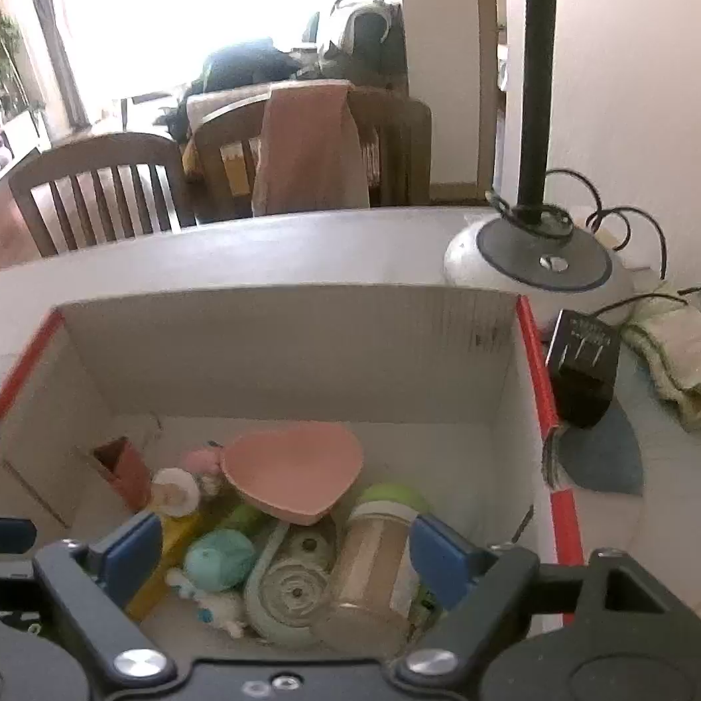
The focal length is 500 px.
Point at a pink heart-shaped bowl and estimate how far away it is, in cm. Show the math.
Location: (292, 471)
Opposite edges: (236, 487), (363, 461)
Apparent size = √((363 − 236)² + (487 − 461)²) = 130 px
True size ≈ 6.7 cm
Distance from the camera = focal length × true size / apparent size = 500 × 6.7 / 130 = 25.8 cm
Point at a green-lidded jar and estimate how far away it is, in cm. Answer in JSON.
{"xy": [379, 570], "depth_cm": 21.1}
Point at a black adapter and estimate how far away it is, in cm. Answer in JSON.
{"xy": [581, 368], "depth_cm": 27.1}
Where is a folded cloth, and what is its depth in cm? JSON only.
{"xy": [697, 371], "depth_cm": 28.6}
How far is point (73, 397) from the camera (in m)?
0.31
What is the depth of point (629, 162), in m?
0.46
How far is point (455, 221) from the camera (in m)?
0.47
